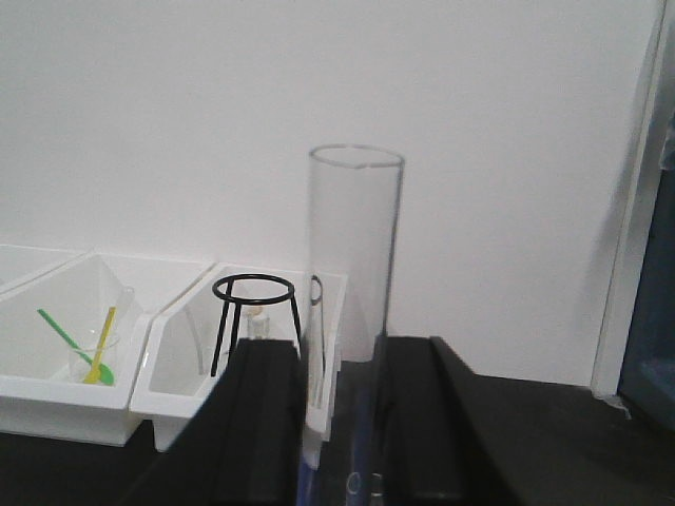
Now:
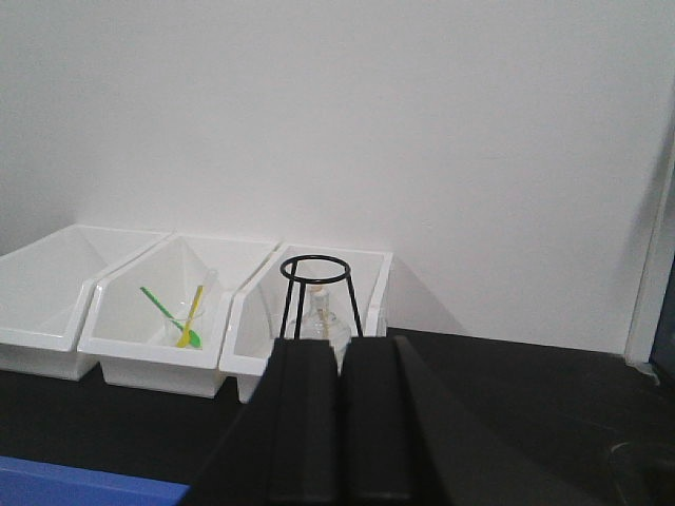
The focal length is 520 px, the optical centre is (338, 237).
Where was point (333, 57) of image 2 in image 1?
[280, 56]
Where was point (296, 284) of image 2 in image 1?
[231, 306]
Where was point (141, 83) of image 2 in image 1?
[58, 78]
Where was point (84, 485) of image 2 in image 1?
out of view
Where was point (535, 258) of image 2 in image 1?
[495, 281]
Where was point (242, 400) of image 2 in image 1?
[158, 447]
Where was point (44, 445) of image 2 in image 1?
out of view
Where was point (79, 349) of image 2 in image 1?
out of view
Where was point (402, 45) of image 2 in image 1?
[355, 47]
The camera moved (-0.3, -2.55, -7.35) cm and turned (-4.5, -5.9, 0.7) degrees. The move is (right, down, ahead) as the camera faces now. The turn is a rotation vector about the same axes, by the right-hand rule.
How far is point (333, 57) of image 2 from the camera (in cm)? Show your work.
Match in image 1: (280, 56)
Lens distortion: small
With the camera's turn undone = (280, 56) rotated by (4.5, 5.9, -0.7) degrees = (330, 11)
Shift in y = 11 − 57 = -46 px
Pixels from centre = 11 − 237 = -226 px
Depth = (focal length × move down − pixels from centre × move ahead) ÷ shift = (520 × (-2.55) − (-226) × (-7.35)) ÷ (-46) = (-1326 − 1661.1) ÷ (-46) = -2987.1 ÷ (-46) = 64.9 cm
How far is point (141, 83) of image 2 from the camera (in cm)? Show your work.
Match in image 1: (58, 78)
Lens distortion: small
With the camera's turn undone = (58, 78) rotated by (4.5, 5.9, -0.7) degrees = (115, 44)
Shift in y = 44 − 83 = -39 px
Pixels from centre = 44 − 237 = -193 px
Depth = (focal length × move down − pixels from centre × move ahead) ÷ shift = (520 × (-2.55) − (-193) × (-7.35)) ÷ (-39) = (-1326 − 1418.55) ÷ (-39) = -2744.55 ÷ (-39) = 70.4 cm
